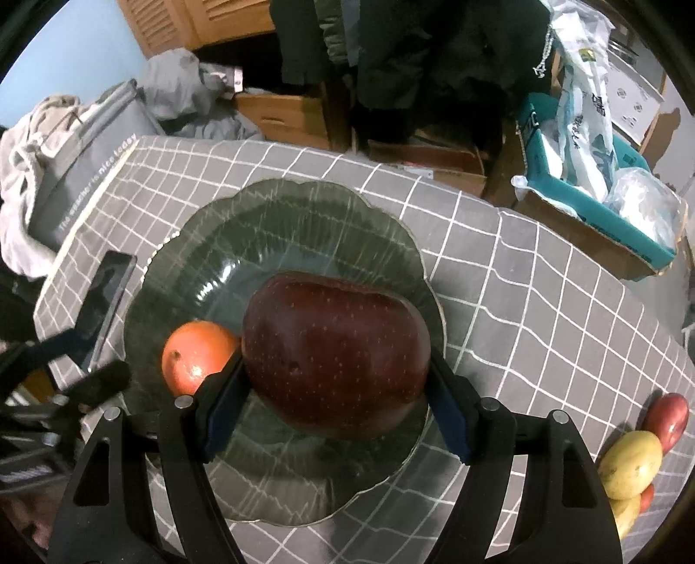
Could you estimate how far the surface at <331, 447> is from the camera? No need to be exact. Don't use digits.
Six inches
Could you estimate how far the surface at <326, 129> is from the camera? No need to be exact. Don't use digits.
Twenty-five inches
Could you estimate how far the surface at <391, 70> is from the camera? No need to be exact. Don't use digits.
Twelve inches
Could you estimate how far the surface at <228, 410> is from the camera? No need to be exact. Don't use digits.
Three inches
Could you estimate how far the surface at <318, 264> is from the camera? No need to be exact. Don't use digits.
Eight inches
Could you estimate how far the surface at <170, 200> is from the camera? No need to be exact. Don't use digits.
Eleven inches
